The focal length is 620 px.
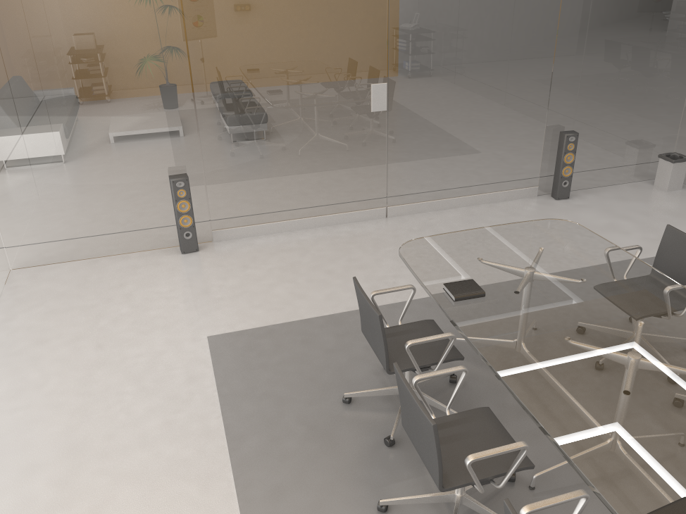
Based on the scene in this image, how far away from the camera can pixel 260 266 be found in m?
5.35

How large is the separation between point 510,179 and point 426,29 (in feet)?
6.01

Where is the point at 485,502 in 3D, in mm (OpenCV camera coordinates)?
(699, 1203, 3052)

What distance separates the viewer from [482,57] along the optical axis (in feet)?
19.0

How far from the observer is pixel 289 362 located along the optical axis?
412 centimetres

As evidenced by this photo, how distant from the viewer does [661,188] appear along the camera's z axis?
6742 mm

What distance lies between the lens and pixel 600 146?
21.7ft

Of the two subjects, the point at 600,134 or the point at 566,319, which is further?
the point at 600,134

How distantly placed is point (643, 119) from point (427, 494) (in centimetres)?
529

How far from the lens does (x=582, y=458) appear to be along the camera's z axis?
2.33 meters

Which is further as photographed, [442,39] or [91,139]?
[442,39]

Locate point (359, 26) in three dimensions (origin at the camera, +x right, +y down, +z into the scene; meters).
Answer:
(0.14, -1.97, 5.34)

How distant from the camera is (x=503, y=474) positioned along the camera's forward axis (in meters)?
2.66

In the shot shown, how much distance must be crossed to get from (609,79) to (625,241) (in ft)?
5.87

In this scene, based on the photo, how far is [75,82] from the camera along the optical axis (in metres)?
4.92

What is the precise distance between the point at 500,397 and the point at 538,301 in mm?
734

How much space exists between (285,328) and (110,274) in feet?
5.82

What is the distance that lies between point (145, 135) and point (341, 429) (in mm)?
3093

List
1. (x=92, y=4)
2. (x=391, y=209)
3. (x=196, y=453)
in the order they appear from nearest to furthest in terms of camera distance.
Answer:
1. (x=196, y=453)
2. (x=92, y=4)
3. (x=391, y=209)

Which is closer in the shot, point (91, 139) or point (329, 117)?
point (91, 139)

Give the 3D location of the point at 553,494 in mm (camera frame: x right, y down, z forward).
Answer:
(1046, 1179, 3084)

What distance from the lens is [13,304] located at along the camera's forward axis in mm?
4878

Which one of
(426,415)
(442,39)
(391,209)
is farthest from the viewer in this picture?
(391,209)
